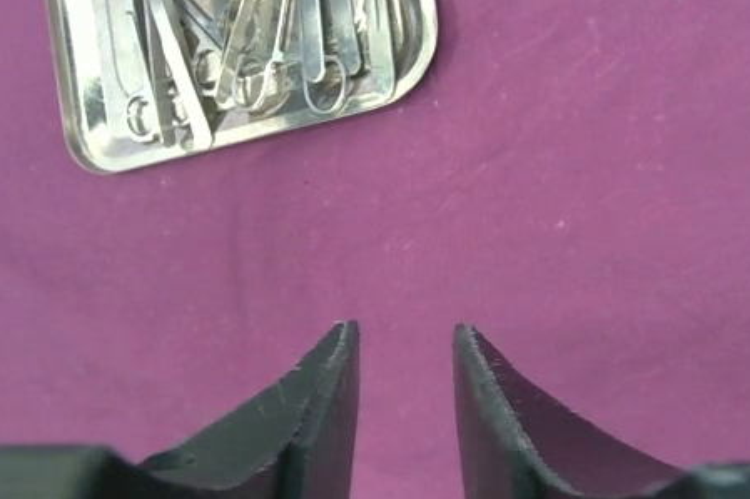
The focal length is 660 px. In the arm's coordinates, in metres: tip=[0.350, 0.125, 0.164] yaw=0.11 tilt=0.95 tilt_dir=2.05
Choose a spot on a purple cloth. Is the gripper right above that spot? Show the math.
Purple cloth: pixel (652, 171)
Where the gripper would land: (560, 298)
Offset right in the image ≈ 0.038 m
Offset up in the image ≈ 0.052 m
Image right, in the arm's axes = (cos(yaw), sin(yaw)) = (cos(0.11), sin(0.11)) = (0.994, 0.110)
Image up, in the arm's axes = (-sin(yaw), cos(yaw)) = (-0.110, 0.994)
Move = offset right × image right + offset up × image up = 0.038 × (0.994, 0.110) + 0.052 × (-0.110, 0.994) = (0.032, 0.056) m
Target = tip + move = (0.350, 0.125) + (0.032, 0.056) = (0.382, 0.181) m
Distance to move = √(0.032² + 0.056²) = 0.064 m
Lined up (within 0.02 m)? 0.064 ≥ 0.02, so no
